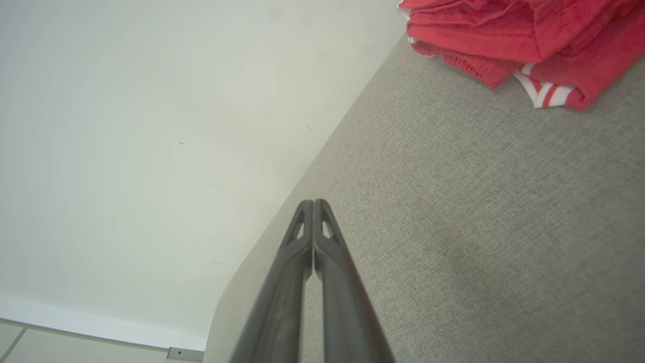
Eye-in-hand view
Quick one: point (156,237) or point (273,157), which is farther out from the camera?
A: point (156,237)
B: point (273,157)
A
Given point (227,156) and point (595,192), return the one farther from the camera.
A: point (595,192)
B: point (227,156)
B
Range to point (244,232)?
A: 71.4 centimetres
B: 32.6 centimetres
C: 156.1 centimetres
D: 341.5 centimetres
A
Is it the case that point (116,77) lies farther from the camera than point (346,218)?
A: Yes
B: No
A
